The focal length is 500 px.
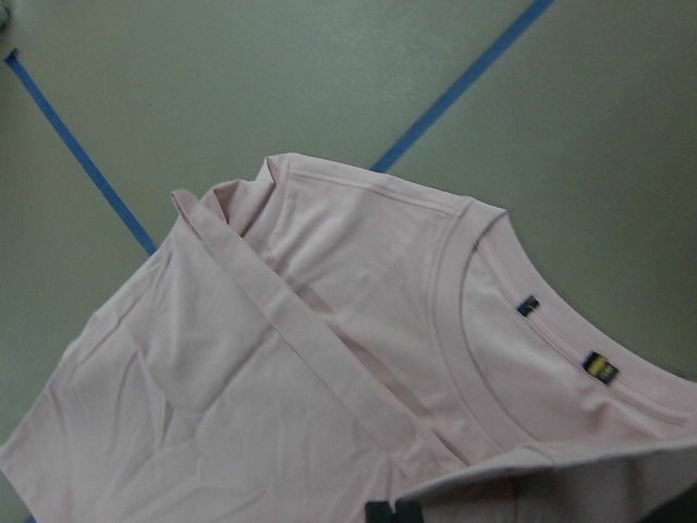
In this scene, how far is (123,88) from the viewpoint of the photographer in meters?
0.427

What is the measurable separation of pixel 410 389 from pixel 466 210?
120 mm

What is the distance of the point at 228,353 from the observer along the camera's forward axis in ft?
1.174

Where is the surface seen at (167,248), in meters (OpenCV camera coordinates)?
(-0.142, -0.008, 0.391)

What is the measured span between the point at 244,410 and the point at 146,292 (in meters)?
0.123

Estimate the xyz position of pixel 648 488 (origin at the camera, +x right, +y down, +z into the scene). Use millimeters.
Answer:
(160, 122, 268)

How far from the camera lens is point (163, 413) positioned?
0.368 m

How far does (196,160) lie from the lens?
1.297ft

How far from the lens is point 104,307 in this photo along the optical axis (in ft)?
1.312

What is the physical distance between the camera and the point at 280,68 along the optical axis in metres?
0.385

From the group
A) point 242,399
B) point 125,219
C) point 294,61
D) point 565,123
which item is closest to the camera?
point 565,123

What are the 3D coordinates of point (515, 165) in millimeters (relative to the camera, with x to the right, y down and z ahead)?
(105, -60, 321)

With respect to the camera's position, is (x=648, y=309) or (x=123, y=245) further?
(x=123, y=245)

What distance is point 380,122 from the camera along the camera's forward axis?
1.159 feet

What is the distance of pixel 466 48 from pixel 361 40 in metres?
0.077

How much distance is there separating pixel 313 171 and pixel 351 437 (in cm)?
18.4

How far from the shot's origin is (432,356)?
1.038ft

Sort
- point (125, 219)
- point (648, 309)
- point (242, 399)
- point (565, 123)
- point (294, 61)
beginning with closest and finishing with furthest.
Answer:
point (648, 309), point (565, 123), point (242, 399), point (294, 61), point (125, 219)

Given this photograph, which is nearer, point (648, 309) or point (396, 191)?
point (648, 309)

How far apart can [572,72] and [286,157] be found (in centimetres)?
19.9

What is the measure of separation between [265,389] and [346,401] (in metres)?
0.059

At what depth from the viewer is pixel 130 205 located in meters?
0.408

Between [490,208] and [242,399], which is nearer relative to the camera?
[490,208]
